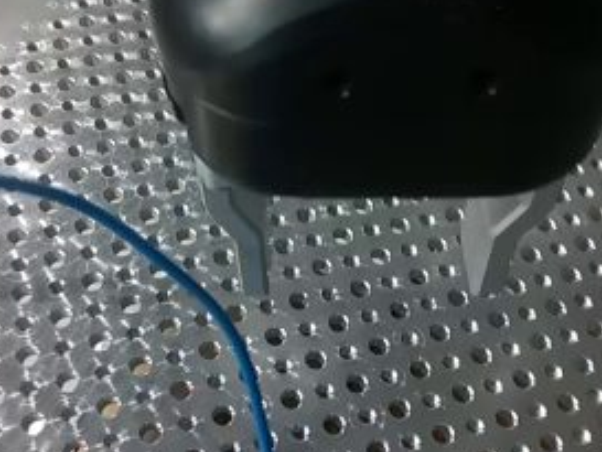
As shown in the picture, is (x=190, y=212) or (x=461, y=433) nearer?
(x=461, y=433)

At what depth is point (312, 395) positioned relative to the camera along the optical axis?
0.271m

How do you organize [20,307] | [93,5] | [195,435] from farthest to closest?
1. [93,5]
2. [20,307]
3. [195,435]

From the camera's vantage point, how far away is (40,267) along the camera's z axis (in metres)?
0.291

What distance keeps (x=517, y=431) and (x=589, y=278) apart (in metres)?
0.084

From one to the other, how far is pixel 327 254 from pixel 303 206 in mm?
28

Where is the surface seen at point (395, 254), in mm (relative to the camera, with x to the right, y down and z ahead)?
(44, 13, 307)

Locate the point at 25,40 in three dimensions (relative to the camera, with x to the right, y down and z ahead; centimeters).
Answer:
(-14.2, -9.5, 35.7)

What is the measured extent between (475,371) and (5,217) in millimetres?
217

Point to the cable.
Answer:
(120,230)

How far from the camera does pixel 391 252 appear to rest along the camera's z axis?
30.8cm

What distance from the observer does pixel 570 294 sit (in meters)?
0.303

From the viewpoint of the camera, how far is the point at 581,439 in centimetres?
27.2

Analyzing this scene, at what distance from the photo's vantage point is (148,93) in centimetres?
34.5

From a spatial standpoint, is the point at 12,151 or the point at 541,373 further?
the point at 12,151

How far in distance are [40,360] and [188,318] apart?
6.0 centimetres

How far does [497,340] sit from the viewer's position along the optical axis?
0.289 metres

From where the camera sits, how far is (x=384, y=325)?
289 mm
